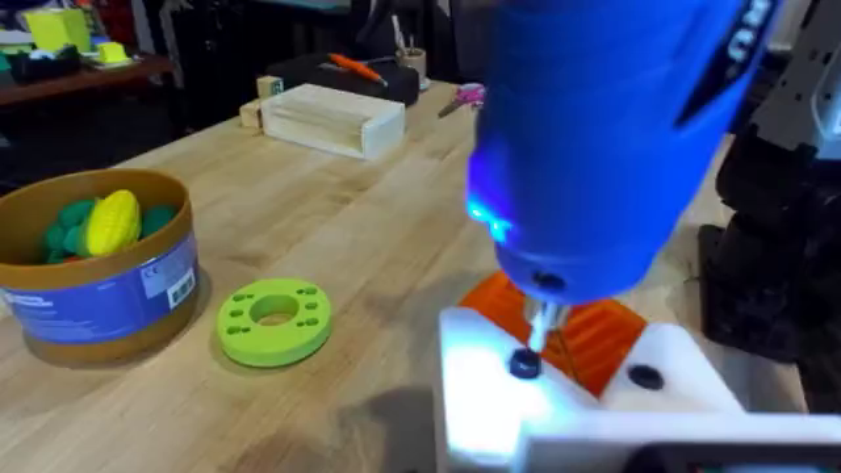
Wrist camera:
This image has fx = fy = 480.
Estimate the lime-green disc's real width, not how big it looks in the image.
85mm
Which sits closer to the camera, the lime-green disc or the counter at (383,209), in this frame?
the lime-green disc
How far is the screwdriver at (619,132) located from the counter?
475mm
